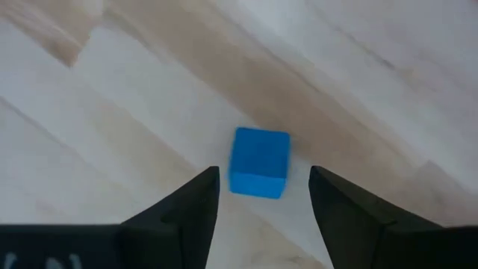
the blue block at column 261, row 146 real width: 31 mm
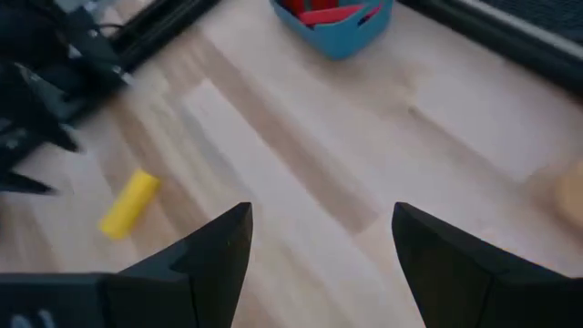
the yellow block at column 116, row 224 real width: 28 mm
